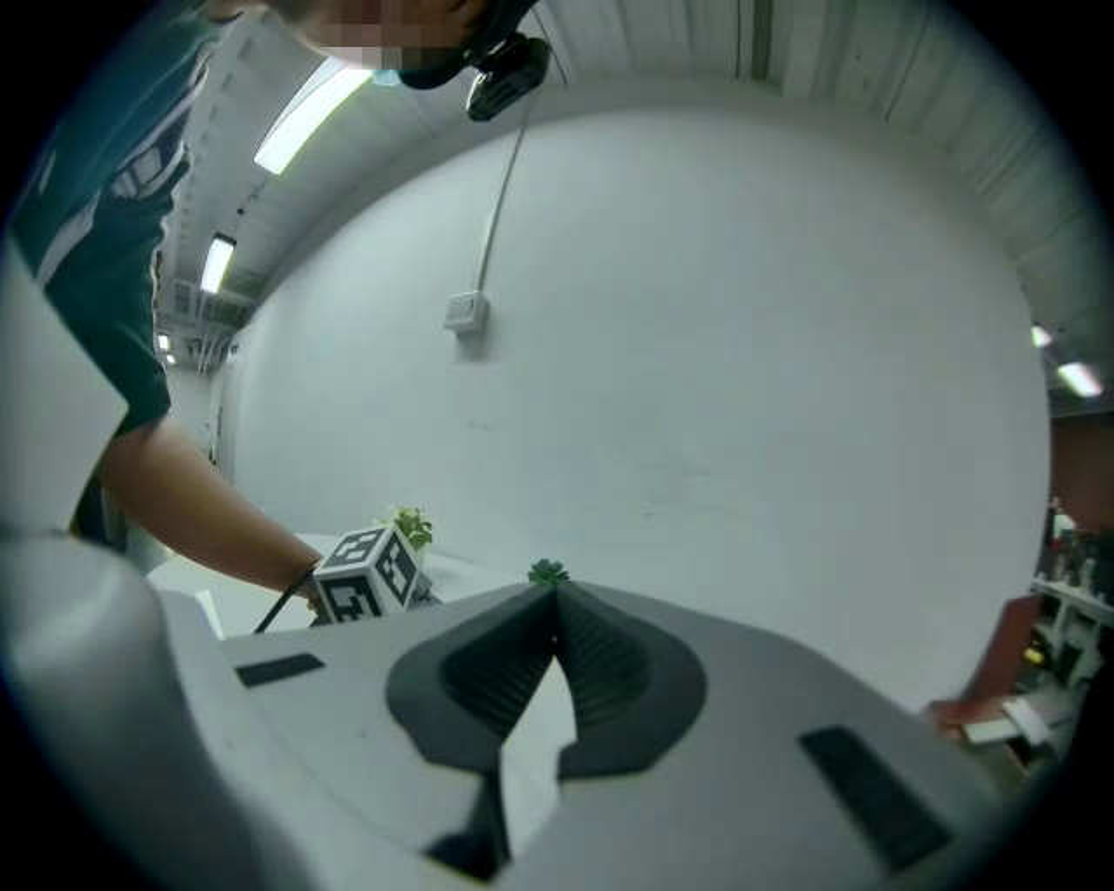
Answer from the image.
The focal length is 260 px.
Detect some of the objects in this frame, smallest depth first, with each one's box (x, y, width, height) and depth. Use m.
1. small green succulent: [527, 559, 42, 24]; 0.418 m
2. green potted plant: [383, 506, 50, 53]; 0.434 m
3. white wall socket box: [444, 291, 43, 43]; 0.541 m

